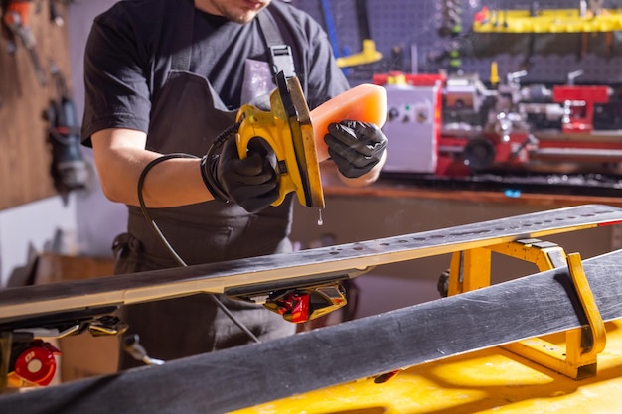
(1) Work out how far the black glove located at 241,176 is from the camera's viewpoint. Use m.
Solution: 1.758 m
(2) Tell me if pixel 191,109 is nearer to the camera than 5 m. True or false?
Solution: True
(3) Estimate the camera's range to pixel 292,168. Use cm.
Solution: 178.0 cm
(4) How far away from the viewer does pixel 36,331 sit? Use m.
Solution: 1.651 m
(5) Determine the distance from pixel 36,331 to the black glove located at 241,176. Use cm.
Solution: 42.9 cm
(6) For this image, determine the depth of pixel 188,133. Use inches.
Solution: 88.2 in
